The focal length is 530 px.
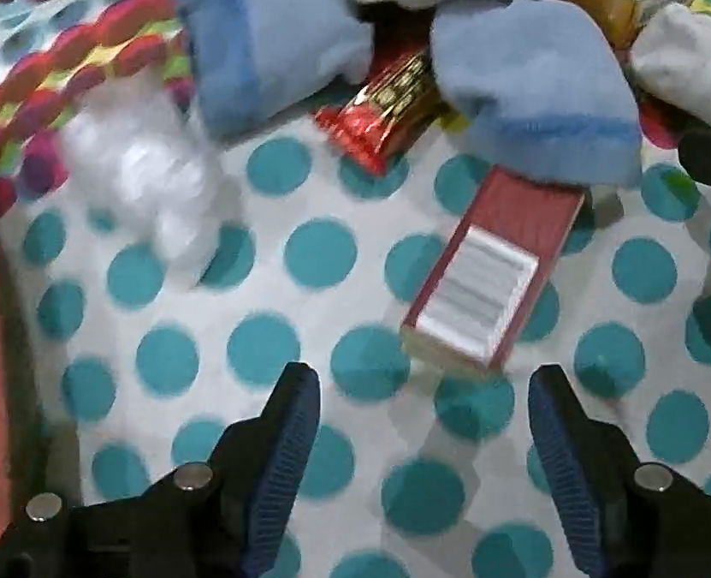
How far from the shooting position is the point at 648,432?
14.4 centimetres

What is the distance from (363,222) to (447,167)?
0.116 feet

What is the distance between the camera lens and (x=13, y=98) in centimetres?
21.4

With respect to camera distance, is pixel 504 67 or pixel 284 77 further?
pixel 284 77

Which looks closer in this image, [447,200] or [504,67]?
[504,67]

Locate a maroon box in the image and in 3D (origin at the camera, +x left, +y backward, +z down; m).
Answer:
[489,273], at (-0.035, -0.135, -0.004)

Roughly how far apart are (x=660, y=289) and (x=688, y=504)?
109 millimetres

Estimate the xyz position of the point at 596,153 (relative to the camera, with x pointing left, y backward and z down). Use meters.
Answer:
(-0.066, -0.130, -0.037)

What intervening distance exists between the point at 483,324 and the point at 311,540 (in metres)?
0.084

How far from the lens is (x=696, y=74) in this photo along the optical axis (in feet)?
0.470

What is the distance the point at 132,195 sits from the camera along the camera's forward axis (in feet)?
0.490

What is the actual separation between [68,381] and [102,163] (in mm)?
79

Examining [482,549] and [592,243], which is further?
[592,243]

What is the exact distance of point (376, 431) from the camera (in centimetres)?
15.5

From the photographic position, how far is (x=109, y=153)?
14.7 cm

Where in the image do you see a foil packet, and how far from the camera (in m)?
(385, 110), 0.165 m

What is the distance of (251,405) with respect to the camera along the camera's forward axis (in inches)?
6.34

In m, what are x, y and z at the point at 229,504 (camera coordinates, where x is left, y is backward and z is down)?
(0.021, -0.079, 0.035)

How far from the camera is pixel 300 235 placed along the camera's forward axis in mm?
176
